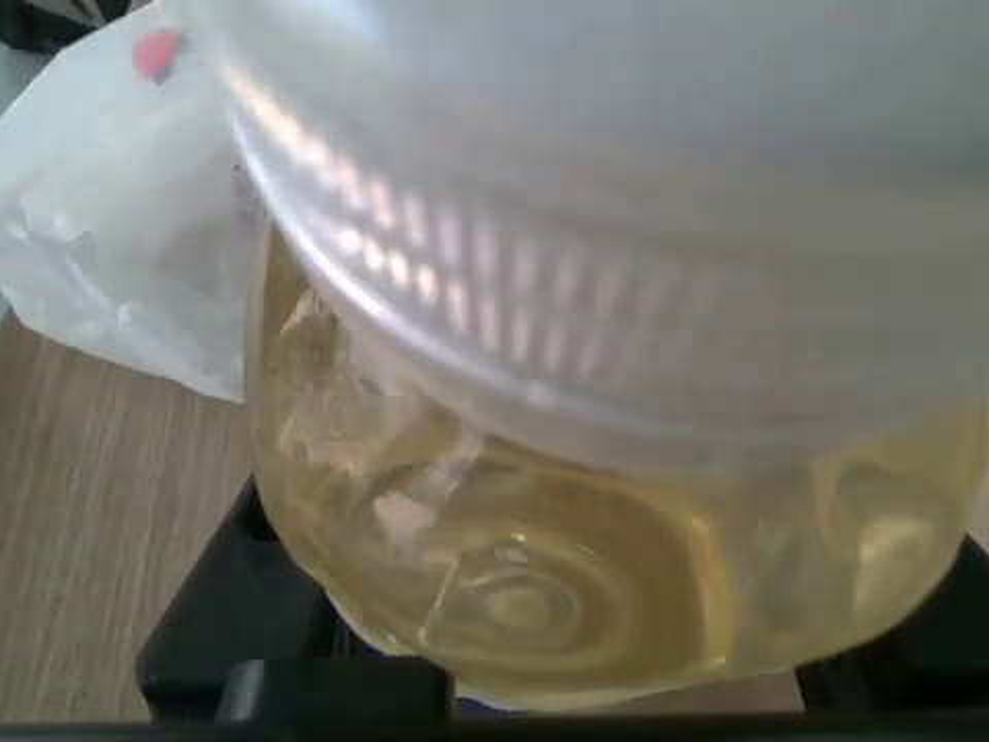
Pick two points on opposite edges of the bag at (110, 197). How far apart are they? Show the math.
Real size ≈ 15.6 cm
Edges: (46, 68), (209, 394)
Size in the image = √((209 - 46)² + (394 - 68)²) = 364 px
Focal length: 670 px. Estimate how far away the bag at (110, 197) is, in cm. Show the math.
Distance from the camera = focal length · real size / size in the image = 670 · 15.6 / 364 = 28.7 cm
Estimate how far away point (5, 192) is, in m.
0.265
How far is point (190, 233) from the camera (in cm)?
30.9
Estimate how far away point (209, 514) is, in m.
0.284
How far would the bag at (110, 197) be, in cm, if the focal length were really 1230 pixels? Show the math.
Distance from the camera = focal length · real size / size in the image = 1230 · 15.6 / 364 = 52.7 cm
